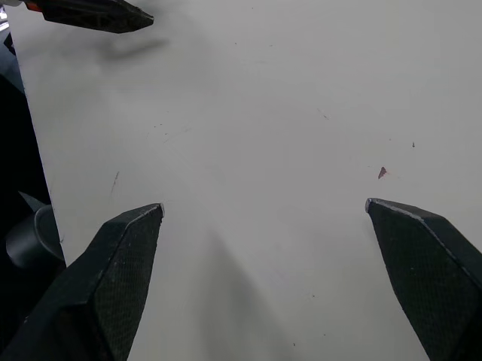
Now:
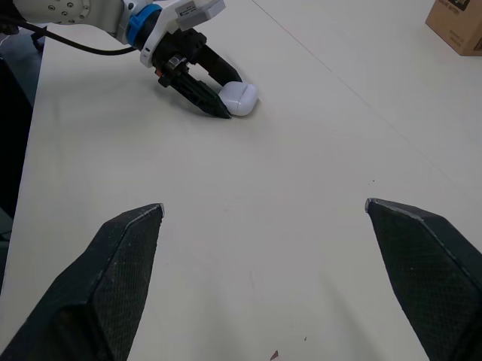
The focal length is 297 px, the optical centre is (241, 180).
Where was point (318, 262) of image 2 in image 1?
[399, 79]
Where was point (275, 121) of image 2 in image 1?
out of view
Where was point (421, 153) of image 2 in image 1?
out of view
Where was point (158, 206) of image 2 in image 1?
on the gripper
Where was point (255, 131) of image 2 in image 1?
out of view
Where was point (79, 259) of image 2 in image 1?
on the gripper
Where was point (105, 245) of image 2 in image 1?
on the gripper
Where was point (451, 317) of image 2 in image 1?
on the gripper
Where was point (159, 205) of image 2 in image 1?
on the gripper
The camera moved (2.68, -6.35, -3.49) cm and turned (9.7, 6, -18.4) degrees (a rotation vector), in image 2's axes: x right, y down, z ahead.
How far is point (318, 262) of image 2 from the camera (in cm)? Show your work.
In image 1: (399, 79)
Lens distortion: small
With the camera's turn undone = (399, 79) rotated by (-9.7, -6, 18.4) degrees = (372, 181)
Shift in y = 181 - 262 = -81 px
Pixels from centre = 181 - 180 = 1 px
Depth = (focal length · move down - pixels from centre · move ahead) / shift = (297 · (-6.35) - 1 · (-3.49)) / (-81) = (-1885.95 - (-3.49)) / (-81) = -1882.46 / (-81) = 23.2 cm
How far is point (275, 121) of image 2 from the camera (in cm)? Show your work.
In image 1: out of view, so can't triangulate
Depth by eye ≈ 34.2 cm
